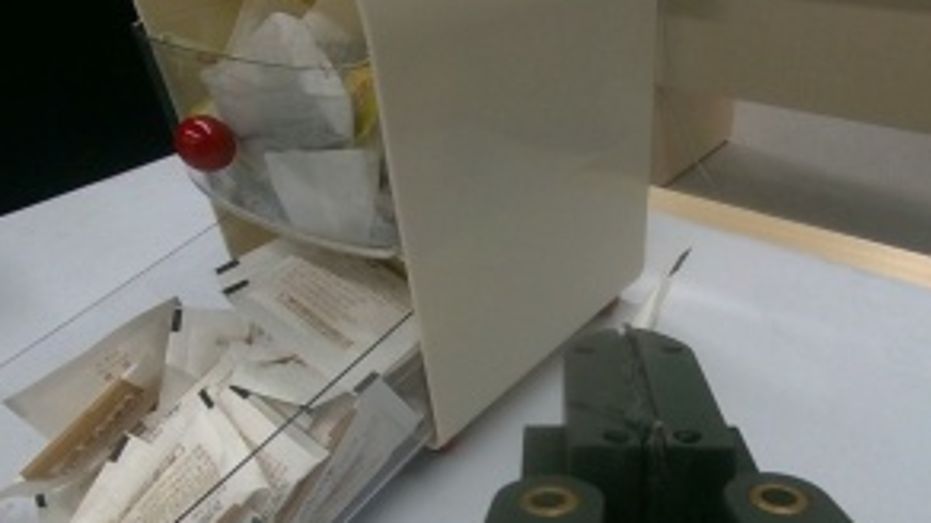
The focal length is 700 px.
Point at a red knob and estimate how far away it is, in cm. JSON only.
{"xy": [202, 138], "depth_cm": 21.1}
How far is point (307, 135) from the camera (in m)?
0.202
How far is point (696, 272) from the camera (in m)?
0.400
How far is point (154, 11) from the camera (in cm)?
24.7
